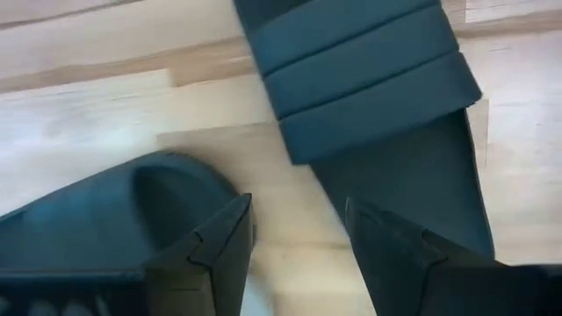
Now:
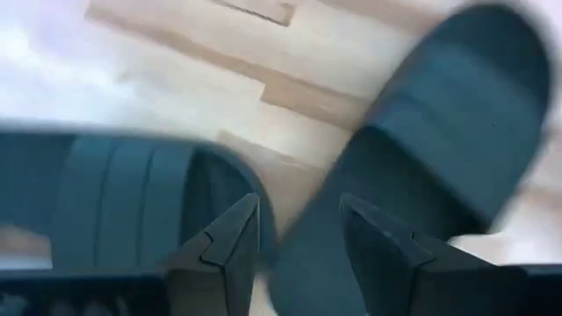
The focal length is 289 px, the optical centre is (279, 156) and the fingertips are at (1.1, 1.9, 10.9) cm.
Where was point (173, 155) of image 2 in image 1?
[115, 185]
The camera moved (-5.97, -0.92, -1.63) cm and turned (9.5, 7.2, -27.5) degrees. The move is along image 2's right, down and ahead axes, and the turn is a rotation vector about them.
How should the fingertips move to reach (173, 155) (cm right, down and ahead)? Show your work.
Match in image 1: (115, 185)
Lens distortion: small
Corrected for the turn = (115, 185) rotated by (-9.5, -7.2, 27.5) degrees = (57, 140)
Disparity in x = 57 - 173 = -116 px
Pixels from centre = 57 - 279 = -222 px
Depth = (focal length * move right - pixels from centre * move ahead) / disparity = (289 * (-5.97) - (-222) * (-1.63)) / (-116) = (-1725.33 - 361.86) / (-116) = -2087.19 / (-116) = 18.0 cm
Right of the camera = (x - centre x) * depth / focal length = (173 - 279) * 18.0 / 289 = -6.6 cm
Down from the camera = (y - centre y) * depth / focal length = (155 - 156) * 18.0 / 289 = -0.1 cm
From the fingertips = (right, down, depth) - fingertips = (-6.6, -0.1, 18.0) - (1.1, 1.9, 10.9) = (-7.7, -2.0, 7.1) cm
Between the fingers? no
